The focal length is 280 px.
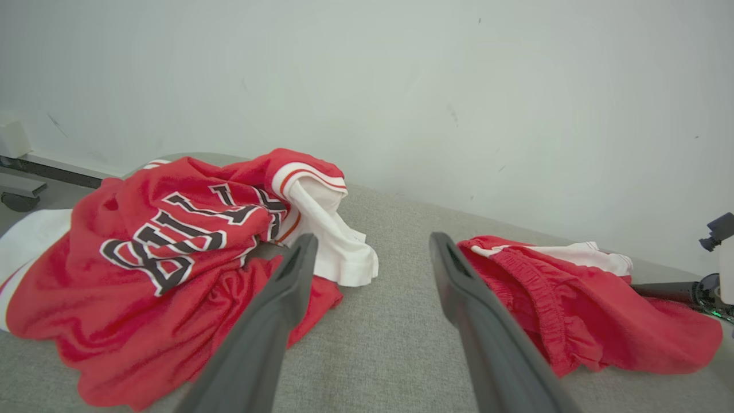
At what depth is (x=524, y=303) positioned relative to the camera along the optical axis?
9.25 inches

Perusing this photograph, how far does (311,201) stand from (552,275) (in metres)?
0.20

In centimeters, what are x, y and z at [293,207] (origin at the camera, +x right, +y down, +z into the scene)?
(-6.6, -0.9, 25.0)

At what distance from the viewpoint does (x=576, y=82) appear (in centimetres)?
55.2

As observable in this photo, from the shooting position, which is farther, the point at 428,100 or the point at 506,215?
the point at 506,215

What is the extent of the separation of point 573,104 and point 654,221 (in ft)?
1.45

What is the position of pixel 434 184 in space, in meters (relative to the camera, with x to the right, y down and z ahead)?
(0.160, -0.080, 0.678)

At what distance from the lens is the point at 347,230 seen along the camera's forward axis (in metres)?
0.23

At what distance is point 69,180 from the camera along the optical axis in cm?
71.7

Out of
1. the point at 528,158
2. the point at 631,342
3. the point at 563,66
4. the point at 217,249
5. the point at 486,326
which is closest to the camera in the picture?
the point at 486,326

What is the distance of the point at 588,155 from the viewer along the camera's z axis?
0.63 m

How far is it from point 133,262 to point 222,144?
1.843 ft

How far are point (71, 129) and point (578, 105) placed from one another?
1.16 m

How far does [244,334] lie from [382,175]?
2.030ft

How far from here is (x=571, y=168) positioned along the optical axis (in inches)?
25.39

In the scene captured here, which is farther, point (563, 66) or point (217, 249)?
point (563, 66)

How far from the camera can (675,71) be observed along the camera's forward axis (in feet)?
1.75

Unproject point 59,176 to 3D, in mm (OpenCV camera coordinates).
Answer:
(-838, -111, 713)

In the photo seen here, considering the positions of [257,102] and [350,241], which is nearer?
[350,241]

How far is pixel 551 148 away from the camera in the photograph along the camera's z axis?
62.2cm

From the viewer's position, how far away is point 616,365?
217 mm

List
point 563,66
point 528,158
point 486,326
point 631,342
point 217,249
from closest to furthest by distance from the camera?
point 486,326, point 217,249, point 631,342, point 563,66, point 528,158

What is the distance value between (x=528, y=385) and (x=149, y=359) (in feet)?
0.58
